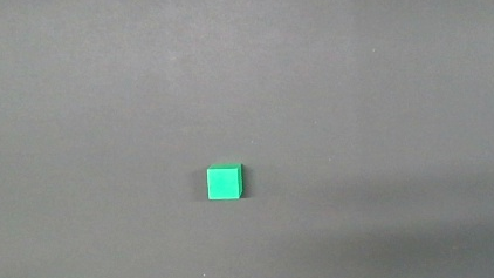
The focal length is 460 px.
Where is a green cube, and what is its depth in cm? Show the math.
Pixel: (223, 182)
Edges: (206, 181), (244, 181)
Apparent span = 244 − 206 = 38 px
Actual span ≈ 4.4 cm
Distance = focal length × actual span ÷ apparent span = 460 × 4.4 ÷ 38 = 53.3 cm
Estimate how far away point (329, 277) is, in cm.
55.9
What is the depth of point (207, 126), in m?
0.543
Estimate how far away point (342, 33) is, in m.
0.523
